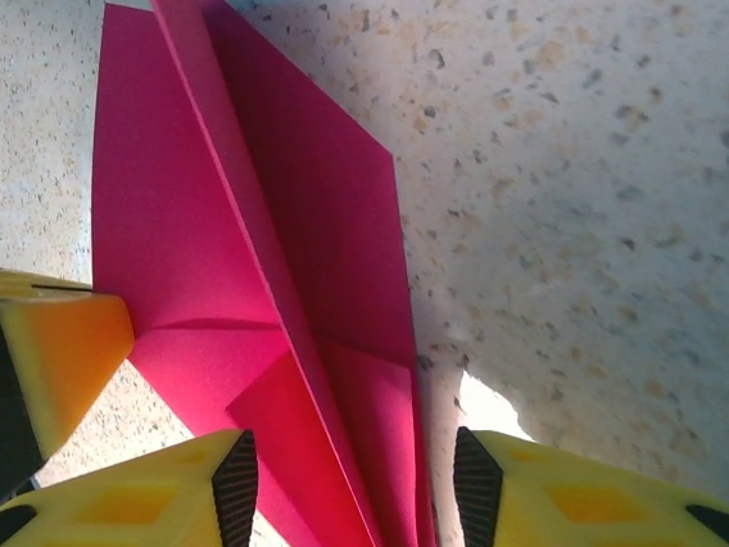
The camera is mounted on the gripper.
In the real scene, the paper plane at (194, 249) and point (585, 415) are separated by 101 millimetres, point to point.
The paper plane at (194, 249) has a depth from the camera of 134 millimetres.
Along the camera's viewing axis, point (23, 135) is 260 millimetres out.
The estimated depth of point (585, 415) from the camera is 94 millimetres.
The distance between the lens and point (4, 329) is 95 millimetres.
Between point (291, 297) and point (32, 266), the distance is 229 millimetres.
